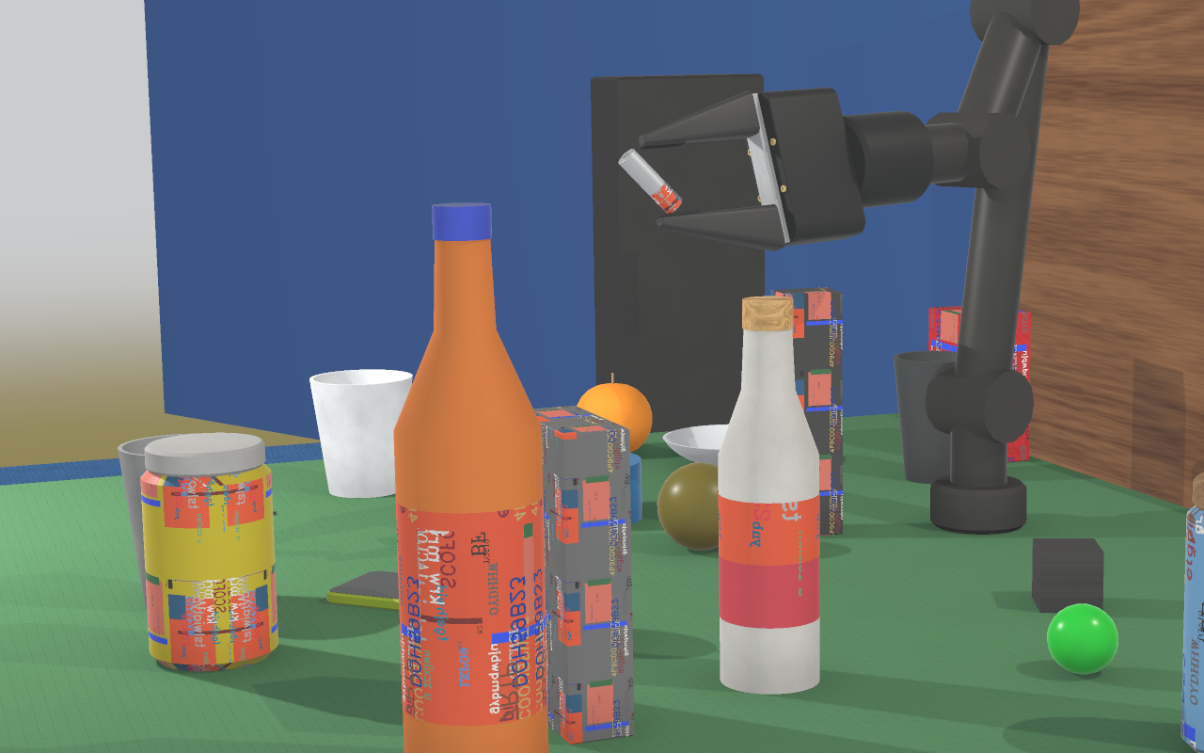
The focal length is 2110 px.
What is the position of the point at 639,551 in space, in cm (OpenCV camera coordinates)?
(2.8, 13.3, 160.5)

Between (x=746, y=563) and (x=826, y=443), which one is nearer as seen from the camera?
(x=746, y=563)

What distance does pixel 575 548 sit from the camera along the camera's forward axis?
1.143 m

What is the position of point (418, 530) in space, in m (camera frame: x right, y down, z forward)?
(-0.093, 0.077, 1.061)

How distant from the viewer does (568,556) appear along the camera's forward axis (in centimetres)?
114.3

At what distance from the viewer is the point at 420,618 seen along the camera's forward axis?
1068 mm

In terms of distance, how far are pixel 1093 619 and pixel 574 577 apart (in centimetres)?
32.9

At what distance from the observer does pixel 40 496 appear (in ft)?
6.058

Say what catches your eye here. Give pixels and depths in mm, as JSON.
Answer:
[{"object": "ball", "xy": [1083, 638], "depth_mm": 1251}, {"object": "battery", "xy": [650, 181], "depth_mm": 1425}]

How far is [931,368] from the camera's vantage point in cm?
180.7

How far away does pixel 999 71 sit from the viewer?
1.598 m

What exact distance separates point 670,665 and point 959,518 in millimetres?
416

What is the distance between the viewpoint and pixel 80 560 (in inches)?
63.27

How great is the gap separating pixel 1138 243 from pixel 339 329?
13.542 ft

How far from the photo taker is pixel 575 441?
1135 mm

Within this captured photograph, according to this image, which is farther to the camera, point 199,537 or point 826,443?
point 826,443

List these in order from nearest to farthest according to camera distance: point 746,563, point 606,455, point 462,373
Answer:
point 462,373
point 606,455
point 746,563

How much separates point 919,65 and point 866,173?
10.153 ft
